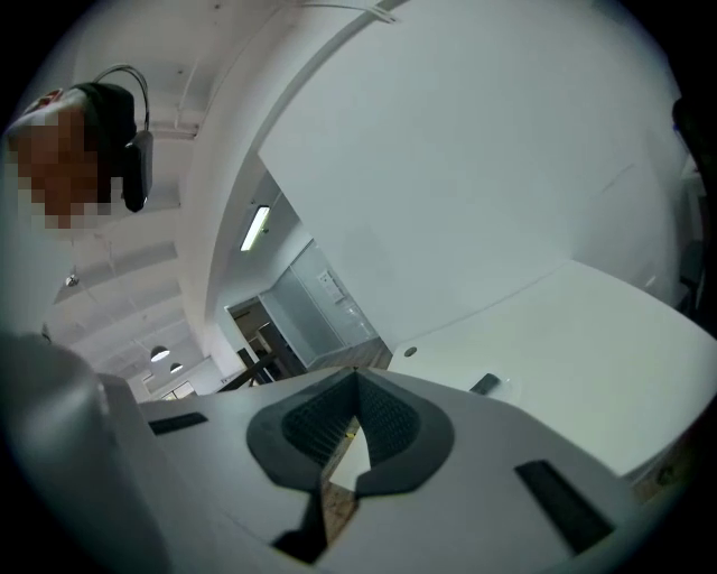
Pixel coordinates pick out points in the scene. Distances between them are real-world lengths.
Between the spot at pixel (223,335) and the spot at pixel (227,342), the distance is 0.6 feet.
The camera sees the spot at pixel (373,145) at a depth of 1.8 feet.
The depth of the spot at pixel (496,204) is 1.4 feet.
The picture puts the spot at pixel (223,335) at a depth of 10.6 feet.
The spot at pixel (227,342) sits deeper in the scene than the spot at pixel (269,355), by 5.7 feet.
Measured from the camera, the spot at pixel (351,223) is 2.3 feet away.
